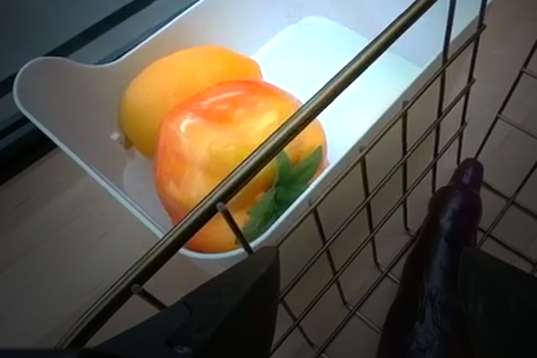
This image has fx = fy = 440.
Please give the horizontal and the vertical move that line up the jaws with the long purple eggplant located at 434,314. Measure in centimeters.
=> right: 2.7, then down: 3.6
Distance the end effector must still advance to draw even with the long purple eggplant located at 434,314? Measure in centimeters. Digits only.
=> 3.4
